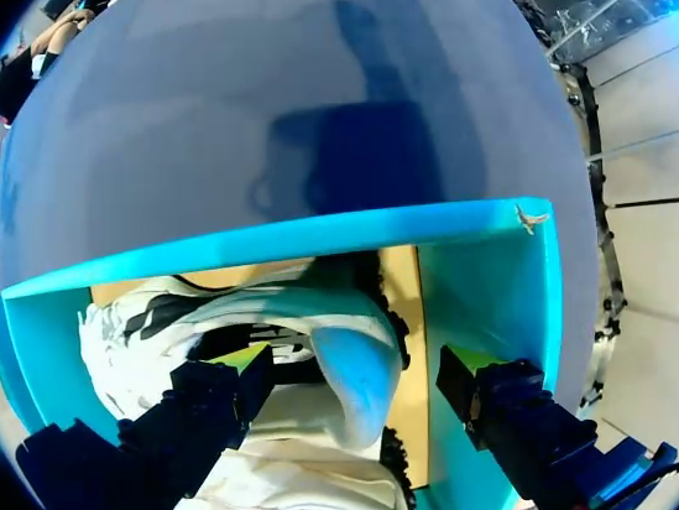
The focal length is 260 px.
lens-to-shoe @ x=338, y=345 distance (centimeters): 8.8
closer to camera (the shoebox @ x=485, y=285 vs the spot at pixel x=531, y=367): spot at pixel x=531, y=367
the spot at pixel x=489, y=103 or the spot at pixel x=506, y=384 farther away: spot at pixel x=489, y=103
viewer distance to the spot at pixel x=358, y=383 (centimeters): 7.8
